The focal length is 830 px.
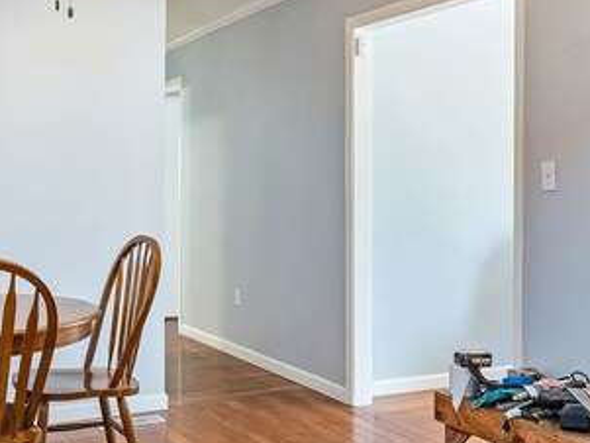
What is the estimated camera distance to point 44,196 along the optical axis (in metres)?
4.13

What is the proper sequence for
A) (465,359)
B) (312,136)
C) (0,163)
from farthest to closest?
1. (312,136)
2. (0,163)
3. (465,359)

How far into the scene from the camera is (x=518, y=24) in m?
3.33

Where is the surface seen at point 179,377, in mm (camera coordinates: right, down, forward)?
(-732, 984, 5264)

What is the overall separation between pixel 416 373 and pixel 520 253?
1749 mm

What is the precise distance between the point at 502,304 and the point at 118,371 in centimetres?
289

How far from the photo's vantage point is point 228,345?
6.01 m

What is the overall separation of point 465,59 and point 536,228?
201cm

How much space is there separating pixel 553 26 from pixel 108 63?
7.30 feet

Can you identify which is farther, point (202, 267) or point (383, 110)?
point (202, 267)

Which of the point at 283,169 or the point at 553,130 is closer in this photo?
the point at 553,130

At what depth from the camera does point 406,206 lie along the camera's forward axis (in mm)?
4844

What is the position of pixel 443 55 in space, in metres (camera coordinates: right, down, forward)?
(0.88, -0.98, 4.91)

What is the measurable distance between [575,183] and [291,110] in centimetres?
237

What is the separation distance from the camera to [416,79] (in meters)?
4.81

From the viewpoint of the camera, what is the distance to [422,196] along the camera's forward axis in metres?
4.90

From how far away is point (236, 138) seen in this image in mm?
5837

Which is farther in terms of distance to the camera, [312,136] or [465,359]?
[312,136]

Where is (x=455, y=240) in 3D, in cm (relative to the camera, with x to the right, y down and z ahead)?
(96, 11, 502)

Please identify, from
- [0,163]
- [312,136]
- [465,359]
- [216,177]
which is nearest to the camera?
[465,359]

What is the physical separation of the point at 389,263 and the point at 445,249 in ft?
1.39

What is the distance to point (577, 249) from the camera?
3.07 metres

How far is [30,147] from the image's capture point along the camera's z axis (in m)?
4.09
